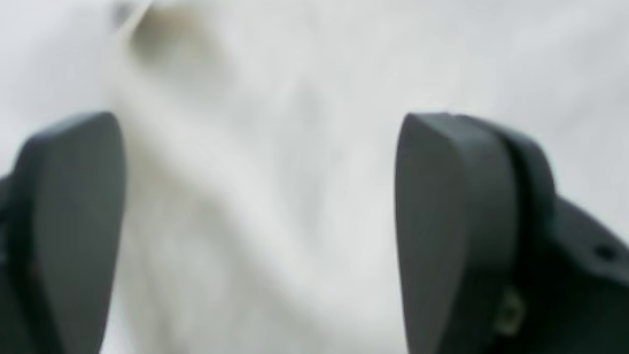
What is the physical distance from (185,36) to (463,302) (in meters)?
0.149

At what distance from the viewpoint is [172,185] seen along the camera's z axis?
0.667 feet

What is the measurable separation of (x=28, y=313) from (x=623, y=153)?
176 millimetres

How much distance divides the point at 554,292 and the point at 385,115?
0.409ft

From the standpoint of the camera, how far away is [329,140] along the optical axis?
201 millimetres

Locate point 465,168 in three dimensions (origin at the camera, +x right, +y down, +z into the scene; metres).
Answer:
(0.020, -0.001, 0.085)

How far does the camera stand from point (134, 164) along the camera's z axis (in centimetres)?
20.4

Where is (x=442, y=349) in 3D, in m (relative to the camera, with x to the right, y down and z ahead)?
(0.018, 0.025, 0.090)

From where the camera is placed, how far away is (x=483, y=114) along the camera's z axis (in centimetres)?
19.9

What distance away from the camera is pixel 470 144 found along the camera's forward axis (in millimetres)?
88

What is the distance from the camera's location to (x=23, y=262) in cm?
8.0

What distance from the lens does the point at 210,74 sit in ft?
0.668

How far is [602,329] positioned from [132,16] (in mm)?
177

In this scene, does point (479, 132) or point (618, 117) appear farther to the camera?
point (618, 117)

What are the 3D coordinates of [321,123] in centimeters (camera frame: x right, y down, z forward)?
(0.2, -1.7, 20.1)

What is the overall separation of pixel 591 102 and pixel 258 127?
103mm

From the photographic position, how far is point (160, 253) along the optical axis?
0.203m

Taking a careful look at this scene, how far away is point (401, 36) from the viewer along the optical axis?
201mm

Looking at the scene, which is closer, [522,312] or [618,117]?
[522,312]

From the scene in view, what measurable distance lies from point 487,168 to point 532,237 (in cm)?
1.1

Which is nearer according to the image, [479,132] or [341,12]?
[479,132]
